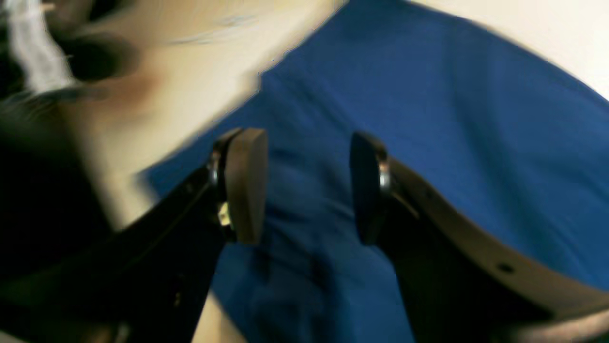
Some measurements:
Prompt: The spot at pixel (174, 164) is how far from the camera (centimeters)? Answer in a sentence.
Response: It's about 33.8 cm away.

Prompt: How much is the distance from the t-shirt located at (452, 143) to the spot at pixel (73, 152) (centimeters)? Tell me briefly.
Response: Estimated: 51.6 cm.

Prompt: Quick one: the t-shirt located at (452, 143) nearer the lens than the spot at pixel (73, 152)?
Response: yep

